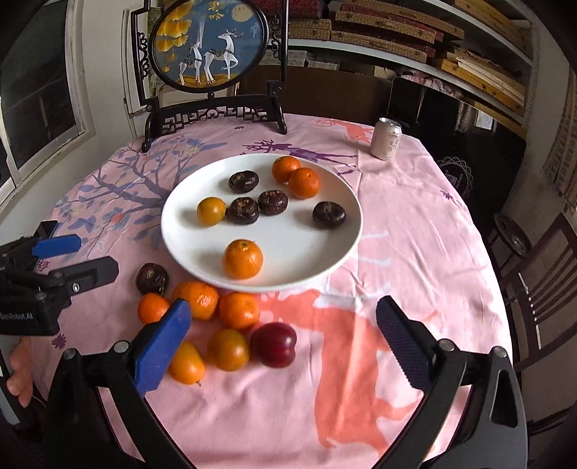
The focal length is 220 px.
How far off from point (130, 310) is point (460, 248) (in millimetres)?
448

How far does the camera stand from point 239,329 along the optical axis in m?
0.175

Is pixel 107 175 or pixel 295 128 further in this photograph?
pixel 295 128

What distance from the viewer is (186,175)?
372mm

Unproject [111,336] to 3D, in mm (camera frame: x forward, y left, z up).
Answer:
(163, 189, -109)

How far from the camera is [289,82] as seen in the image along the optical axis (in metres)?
1.014

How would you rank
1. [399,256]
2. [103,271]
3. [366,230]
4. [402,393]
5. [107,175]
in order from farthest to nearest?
[107,175]
[366,230]
[399,256]
[402,393]
[103,271]

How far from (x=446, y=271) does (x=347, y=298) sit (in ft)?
0.503

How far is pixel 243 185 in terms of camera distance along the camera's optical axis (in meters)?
0.314

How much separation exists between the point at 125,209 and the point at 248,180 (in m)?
0.221

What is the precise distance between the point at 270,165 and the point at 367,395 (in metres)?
0.345

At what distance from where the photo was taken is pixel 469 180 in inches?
37.20

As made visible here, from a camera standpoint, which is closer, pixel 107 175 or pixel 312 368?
pixel 312 368

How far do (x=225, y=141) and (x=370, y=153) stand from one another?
0.340m

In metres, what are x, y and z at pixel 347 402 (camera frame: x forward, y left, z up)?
(0.147, -0.051, -0.144)

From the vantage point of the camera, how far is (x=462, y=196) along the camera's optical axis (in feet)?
3.350

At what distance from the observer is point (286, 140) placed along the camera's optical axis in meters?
0.491

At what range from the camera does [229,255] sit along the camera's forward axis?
0.206 m

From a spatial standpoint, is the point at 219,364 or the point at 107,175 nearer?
the point at 219,364

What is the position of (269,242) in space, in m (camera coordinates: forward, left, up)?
(0.264, 0.022, -0.009)

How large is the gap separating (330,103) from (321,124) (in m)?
0.588

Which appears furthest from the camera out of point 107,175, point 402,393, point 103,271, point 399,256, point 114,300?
point 107,175

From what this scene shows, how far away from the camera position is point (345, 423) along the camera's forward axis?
13.2cm
